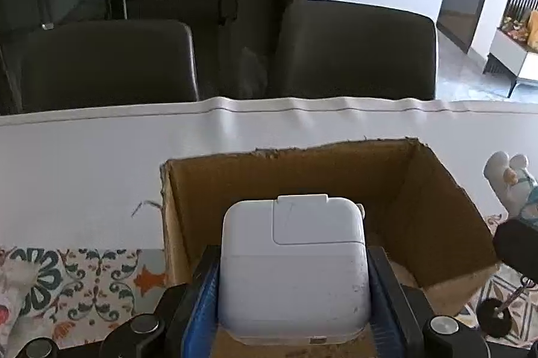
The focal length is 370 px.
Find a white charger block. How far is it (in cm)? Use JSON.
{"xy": [292, 284], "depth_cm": 9.8}
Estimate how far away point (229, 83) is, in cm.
177.4
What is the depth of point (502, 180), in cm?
13.6
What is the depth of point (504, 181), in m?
0.14
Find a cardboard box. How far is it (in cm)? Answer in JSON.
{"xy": [419, 216], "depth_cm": 34.6}
